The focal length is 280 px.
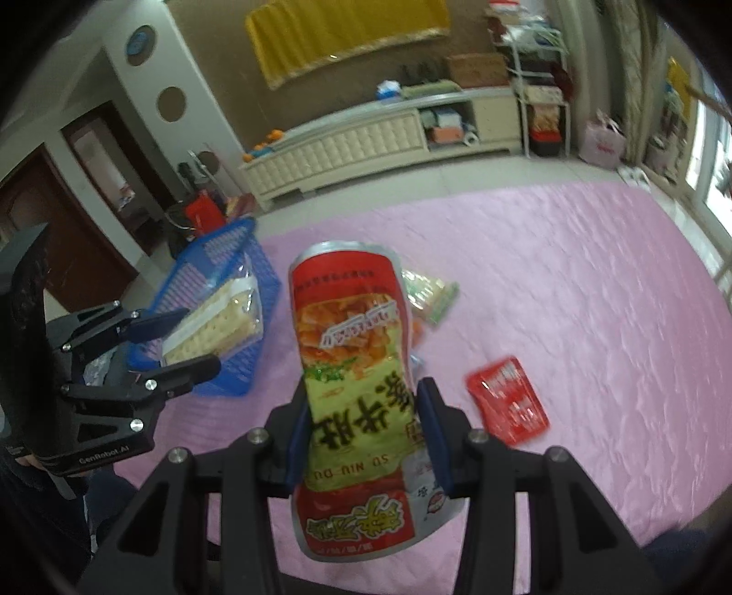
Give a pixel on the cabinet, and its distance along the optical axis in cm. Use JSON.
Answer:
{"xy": [366, 147], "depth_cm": 126.8}

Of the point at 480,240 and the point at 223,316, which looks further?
the point at 480,240

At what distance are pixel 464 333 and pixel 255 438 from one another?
24.8cm

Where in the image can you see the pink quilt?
(618, 284)

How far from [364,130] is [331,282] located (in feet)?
4.596

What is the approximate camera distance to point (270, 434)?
76mm

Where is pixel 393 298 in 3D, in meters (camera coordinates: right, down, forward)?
(0.010, -0.005, 0.110)

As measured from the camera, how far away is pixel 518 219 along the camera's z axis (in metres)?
0.349

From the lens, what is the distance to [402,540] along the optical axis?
0.250 feet

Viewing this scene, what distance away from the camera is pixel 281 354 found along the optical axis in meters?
0.333

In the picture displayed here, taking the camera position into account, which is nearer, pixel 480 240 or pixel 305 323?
pixel 305 323

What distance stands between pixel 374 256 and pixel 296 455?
0.080 m

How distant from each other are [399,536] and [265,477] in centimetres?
5.4

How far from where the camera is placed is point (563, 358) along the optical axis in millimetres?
230

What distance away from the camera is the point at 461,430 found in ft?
0.266

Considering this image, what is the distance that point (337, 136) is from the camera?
1222 millimetres

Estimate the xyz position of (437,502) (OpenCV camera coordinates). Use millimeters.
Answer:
(27, 73, 87)

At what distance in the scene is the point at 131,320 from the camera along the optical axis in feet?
0.466

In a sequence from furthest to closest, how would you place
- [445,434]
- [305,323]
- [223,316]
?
[223,316]
[305,323]
[445,434]
